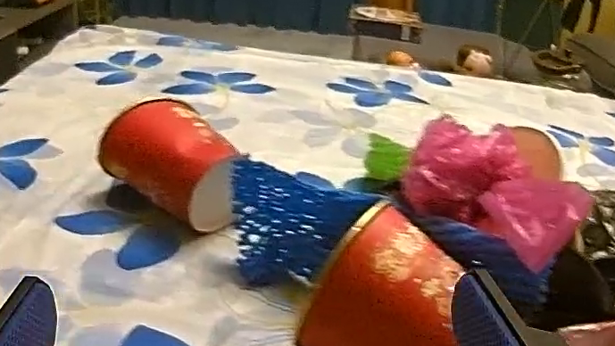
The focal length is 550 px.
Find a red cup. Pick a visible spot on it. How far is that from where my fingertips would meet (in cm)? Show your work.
Where the fingertips would meet: pixel (254, 281), depth ≈ 13.1 cm
Red cup: pixel (159, 147), depth ≈ 32.5 cm
Forward = object depth - fingertip depth = 32.5 - 13.1 = 19.4 cm
Right of the fingertips ≈ -5.8 cm
Down from the fingertips ≈ -3.0 cm
Total distance = √(forward² + right² + down²) = √(19.4² + (-5.8)² + (-3.0)²) = 20.5 cm
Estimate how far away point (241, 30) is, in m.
3.302
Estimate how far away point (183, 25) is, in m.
3.368
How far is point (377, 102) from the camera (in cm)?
55.6
